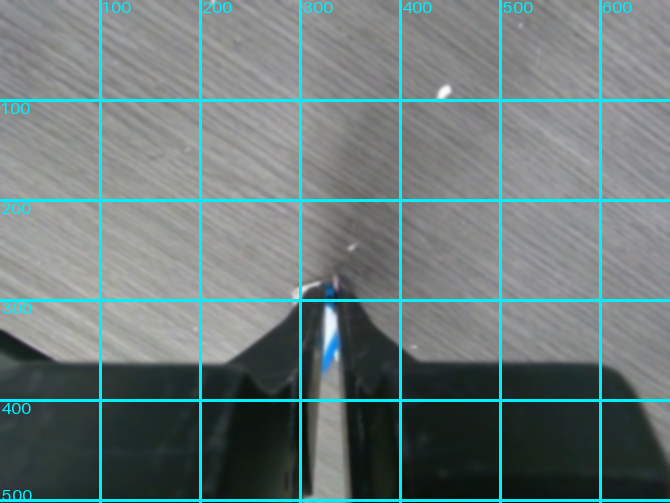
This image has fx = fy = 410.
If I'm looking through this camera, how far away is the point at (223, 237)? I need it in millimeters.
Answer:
160
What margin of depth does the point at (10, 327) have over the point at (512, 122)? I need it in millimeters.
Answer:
53
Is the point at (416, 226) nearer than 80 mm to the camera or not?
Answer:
No
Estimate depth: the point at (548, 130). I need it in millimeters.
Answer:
134
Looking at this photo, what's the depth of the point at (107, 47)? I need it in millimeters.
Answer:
140
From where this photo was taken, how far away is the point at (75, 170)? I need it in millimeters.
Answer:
157
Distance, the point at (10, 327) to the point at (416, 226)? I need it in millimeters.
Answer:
189
